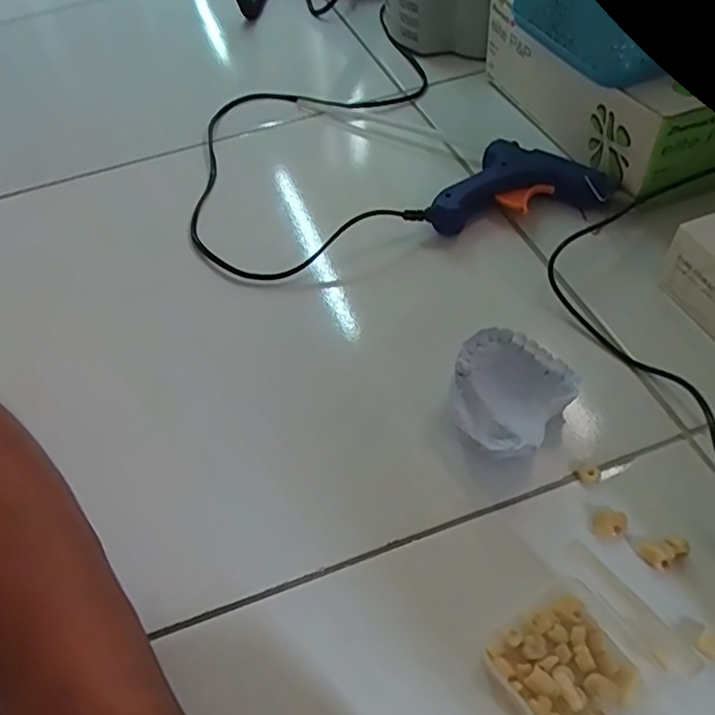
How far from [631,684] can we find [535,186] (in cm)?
31.8

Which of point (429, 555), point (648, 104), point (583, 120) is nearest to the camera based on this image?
point (429, 555)

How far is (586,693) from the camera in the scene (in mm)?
243

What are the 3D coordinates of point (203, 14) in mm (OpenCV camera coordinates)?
(-458, -1016, 1803)

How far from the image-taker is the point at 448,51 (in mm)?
610

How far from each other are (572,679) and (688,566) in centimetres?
7.7

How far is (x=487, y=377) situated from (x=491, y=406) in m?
0.018

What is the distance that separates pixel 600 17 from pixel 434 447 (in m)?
0.285

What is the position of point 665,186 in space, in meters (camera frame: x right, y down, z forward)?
(0.210, -0.117, 0.415)

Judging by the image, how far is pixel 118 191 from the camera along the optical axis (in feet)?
1.948

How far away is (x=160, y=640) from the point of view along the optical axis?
0.278 meters

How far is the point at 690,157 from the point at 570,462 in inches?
9.29

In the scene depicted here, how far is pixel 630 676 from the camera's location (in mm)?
246

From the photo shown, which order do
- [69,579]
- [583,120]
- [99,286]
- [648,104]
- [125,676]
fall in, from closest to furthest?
[125,676] → [69,579] → [648,104] → [583,120] → [99,286]

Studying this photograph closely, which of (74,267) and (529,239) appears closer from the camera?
(529,239)

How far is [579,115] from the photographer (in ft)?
1.461

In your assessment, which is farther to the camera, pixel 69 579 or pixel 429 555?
pixel 429 555

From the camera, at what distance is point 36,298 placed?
0.705m

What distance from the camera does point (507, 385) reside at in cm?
32.2

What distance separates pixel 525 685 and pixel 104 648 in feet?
0.543

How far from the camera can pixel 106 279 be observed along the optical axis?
75.6 cm

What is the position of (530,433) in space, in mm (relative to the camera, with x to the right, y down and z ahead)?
(86, 38, 303)

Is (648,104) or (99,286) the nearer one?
(648,104)
